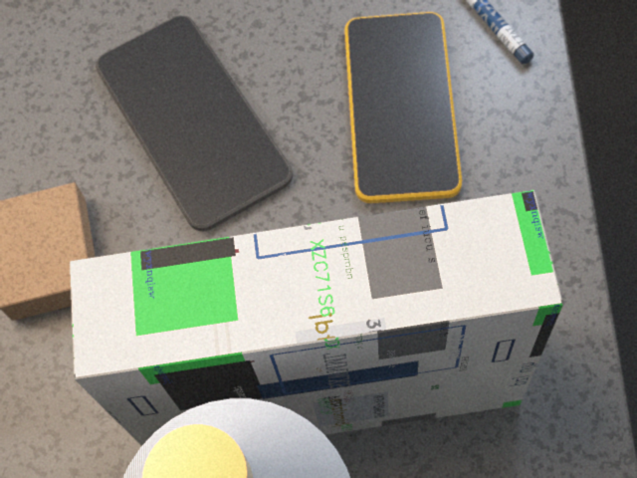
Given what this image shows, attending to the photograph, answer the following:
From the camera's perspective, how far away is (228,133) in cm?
68.7

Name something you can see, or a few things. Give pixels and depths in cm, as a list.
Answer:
- box [324, 318]: 45.5 cm

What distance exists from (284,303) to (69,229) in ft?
0.780

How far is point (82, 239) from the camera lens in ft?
2.109

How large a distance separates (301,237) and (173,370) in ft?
0.275

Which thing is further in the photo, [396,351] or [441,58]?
[441,58]

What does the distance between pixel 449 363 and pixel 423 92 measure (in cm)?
24.3

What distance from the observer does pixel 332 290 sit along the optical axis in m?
0.460

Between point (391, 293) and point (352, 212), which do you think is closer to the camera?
point (391, 293)

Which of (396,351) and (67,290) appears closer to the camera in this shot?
(396,351)

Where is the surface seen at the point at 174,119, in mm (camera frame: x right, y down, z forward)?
(-98, -82, 695)

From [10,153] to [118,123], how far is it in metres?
0.077

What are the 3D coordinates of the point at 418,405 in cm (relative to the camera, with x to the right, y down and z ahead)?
(5.6, 9.4, 57.5)

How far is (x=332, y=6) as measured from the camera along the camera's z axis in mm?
734

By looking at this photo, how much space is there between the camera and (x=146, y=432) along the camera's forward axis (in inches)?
21.58

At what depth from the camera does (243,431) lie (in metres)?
0.336

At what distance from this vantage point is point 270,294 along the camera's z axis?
462 mm

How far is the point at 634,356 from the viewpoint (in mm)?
1583
